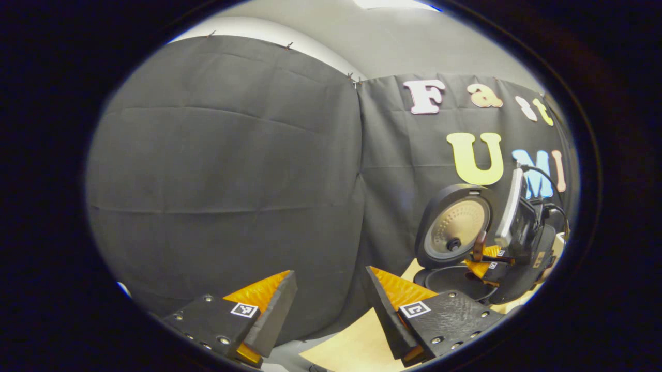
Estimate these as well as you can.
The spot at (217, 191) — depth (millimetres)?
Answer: Close to 447 millimetres.
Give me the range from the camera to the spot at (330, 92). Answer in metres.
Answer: Maybe 0.905 metres.
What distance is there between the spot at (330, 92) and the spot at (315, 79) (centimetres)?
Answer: About 14.3 centimetres, straight-line.
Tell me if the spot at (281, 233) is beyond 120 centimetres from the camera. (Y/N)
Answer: N
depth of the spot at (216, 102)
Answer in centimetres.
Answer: Depth: 42.3 centimetres.
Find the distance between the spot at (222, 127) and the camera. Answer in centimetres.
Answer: Roughly 45.4 centimetres.
